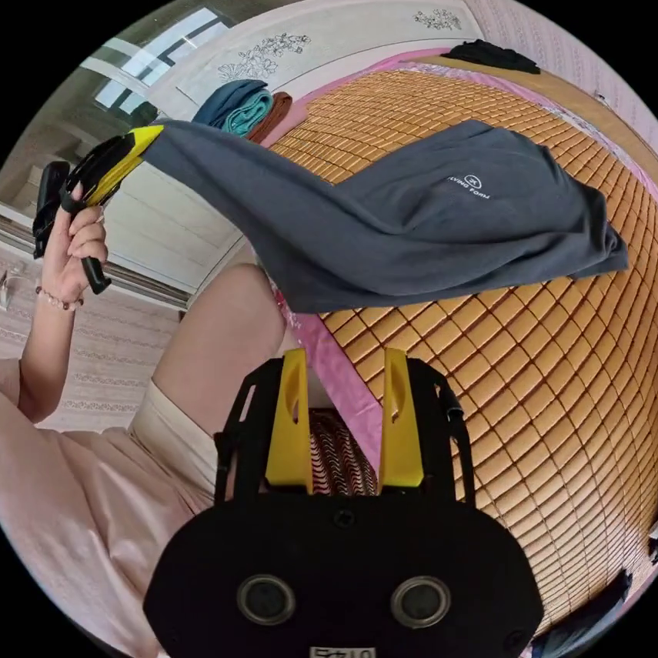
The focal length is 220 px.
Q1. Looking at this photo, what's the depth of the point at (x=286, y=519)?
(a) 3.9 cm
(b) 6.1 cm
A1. (a)

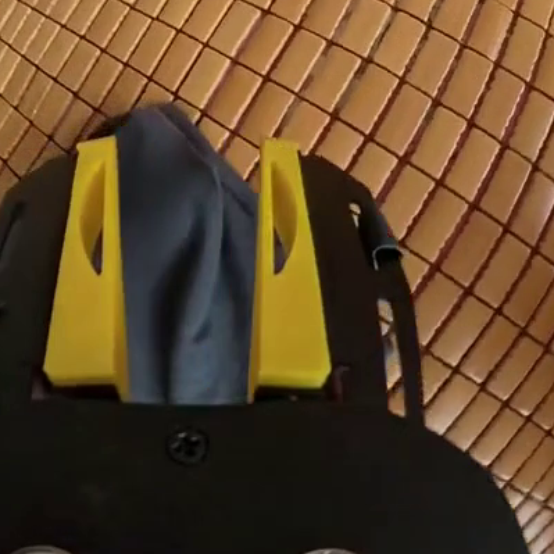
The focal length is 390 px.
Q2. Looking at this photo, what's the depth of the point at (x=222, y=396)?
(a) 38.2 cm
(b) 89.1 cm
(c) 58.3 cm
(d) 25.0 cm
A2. (d)

